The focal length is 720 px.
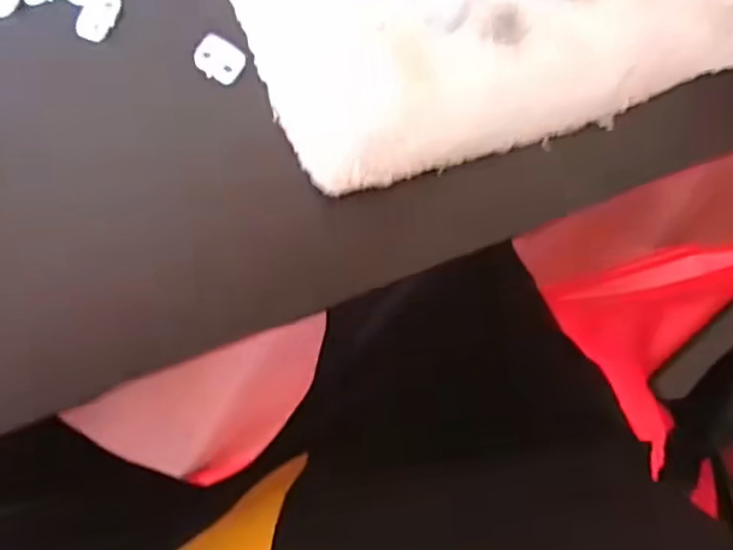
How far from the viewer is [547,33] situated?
278 millimetres

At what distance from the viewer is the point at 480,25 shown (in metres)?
0.277

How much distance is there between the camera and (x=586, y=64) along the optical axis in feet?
0.908

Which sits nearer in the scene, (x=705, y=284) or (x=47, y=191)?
(x=47, y=191)

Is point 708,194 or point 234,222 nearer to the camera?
point 234,222

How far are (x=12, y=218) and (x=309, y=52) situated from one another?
138 millimetres

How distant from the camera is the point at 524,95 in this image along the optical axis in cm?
27.8

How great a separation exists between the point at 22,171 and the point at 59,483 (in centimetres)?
24.9

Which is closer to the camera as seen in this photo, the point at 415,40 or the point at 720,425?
the point at 415,40

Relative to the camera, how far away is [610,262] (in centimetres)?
115.5

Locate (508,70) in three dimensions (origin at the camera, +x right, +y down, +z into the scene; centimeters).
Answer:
(5.5, -7.9, 27.7)

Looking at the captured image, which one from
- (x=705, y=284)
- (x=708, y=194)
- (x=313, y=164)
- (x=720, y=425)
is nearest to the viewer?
(x=313, y=164)

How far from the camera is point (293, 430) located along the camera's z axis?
500 millimetres

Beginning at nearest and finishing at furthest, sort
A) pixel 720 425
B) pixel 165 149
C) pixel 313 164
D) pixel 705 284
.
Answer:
pixel 313 164, pixel 165 149, pixel 720 425, pixel 705 284

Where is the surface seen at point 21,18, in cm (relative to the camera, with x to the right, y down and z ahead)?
(-13.6, -10.1, 28.7)

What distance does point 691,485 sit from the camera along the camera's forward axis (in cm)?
52.4

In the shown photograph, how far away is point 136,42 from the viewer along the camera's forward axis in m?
0.290

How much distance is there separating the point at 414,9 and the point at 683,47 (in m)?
0.106

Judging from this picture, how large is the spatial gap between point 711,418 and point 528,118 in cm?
35.0

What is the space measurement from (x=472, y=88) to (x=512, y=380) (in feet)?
0.834

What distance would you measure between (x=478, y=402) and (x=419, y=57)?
10.67 inches

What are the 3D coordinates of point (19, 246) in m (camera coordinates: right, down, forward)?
(-0.141, -0.012, 0.296)

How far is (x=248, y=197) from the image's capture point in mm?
299
